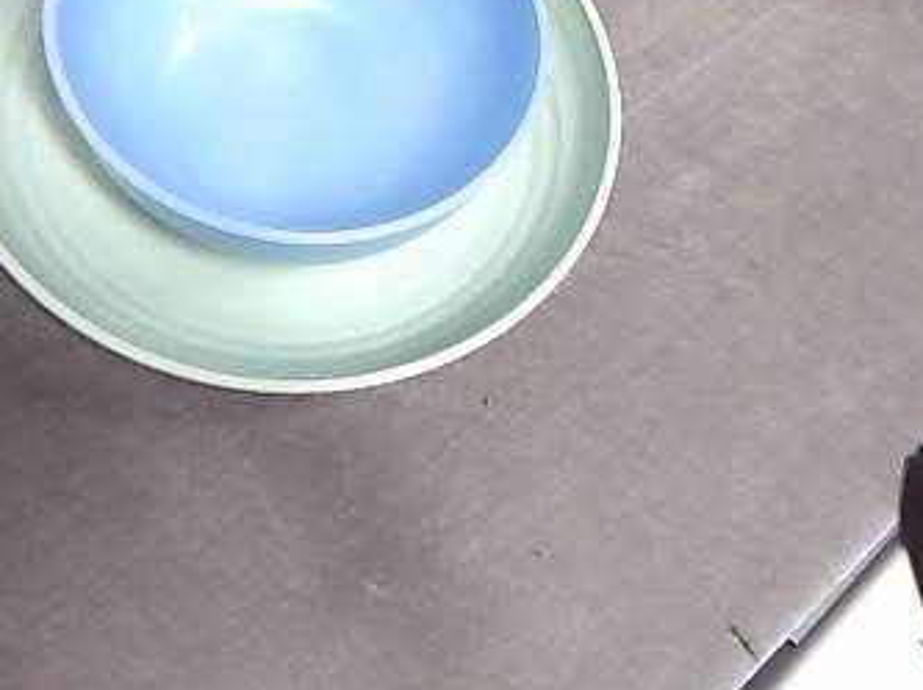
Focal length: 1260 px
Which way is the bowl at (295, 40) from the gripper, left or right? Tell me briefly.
Left.

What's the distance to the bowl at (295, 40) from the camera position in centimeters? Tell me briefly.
About 39.5 cm from the camera.

